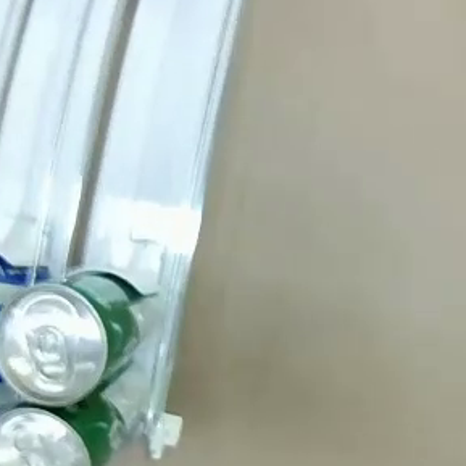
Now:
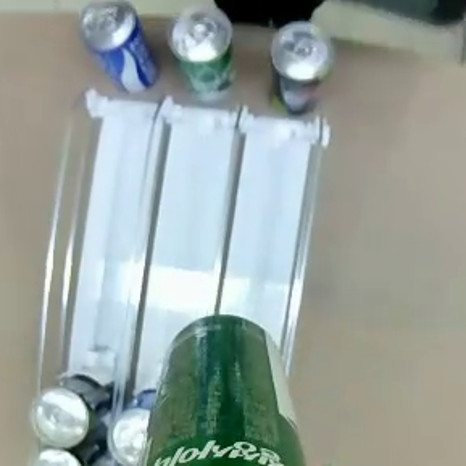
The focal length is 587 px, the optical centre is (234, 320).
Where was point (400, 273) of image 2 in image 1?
[395, 104]
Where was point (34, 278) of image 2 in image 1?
out of view
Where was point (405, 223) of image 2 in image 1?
[404, 32]
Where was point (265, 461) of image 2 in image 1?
moved
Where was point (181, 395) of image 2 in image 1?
moved
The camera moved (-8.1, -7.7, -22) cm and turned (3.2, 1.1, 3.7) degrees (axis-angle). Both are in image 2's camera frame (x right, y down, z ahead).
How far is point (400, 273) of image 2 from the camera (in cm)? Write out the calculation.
Same point in image 1: (395, 104)
Lens distortion: too large to triangulate
Depth ≈ 57.8 cm
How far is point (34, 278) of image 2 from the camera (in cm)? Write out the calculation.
Same point in image 1: out of view, so can't triangulate
Depth ≈ 59.4 cm
